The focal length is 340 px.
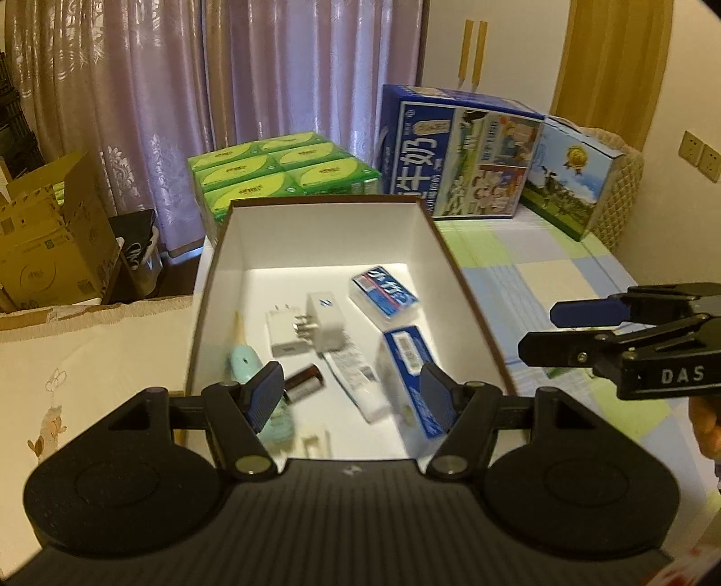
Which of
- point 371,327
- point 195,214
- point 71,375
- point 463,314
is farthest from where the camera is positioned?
point 195,214

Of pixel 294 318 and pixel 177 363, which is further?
pixel 177 363

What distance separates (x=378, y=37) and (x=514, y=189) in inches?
39.28

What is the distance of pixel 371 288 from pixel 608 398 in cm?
36.1

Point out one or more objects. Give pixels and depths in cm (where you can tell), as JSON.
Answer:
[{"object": "brown cylinder", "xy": [304, 381], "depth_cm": 33.1}, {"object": "mint brush", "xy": [245, 360], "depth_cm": 32.3}, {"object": "cardboard box", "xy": [45, 235]}, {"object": "blue-white carton", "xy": [408, 374], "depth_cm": 29.4}, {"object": "flat white charger", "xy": [282, 333], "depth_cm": 36.7}, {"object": "blue card case", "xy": [383, 295], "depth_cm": 40.9}]

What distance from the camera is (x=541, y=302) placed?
0.46 m

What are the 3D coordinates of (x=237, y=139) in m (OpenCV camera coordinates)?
(-0.490, -0.625, 1.268)

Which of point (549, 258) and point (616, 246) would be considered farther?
point (616, 246)

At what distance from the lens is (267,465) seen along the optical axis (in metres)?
0.06

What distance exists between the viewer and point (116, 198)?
1.28 meters

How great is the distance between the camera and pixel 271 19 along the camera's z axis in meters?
0.97

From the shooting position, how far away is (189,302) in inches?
30.51

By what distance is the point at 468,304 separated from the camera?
300 millimetres

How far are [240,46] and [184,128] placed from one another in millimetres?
428

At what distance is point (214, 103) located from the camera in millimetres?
1092

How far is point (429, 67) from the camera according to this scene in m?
1.13

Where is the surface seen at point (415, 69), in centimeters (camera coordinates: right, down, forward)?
(26.2, -93.1, 120.5)

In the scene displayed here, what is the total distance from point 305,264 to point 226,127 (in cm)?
102.2
